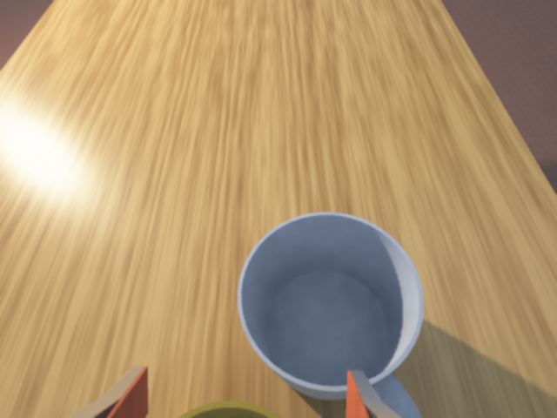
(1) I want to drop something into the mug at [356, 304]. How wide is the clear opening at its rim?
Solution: around 9 centimetres
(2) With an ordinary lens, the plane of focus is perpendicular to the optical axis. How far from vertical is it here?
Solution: around 55 deg
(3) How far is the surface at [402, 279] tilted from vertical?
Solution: around 1 deg
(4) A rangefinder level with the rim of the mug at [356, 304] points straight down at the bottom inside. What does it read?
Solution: around 7 centimetres
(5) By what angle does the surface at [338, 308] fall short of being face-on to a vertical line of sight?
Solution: around 0 deg
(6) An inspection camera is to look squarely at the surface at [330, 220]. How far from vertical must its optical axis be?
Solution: around 89 deg
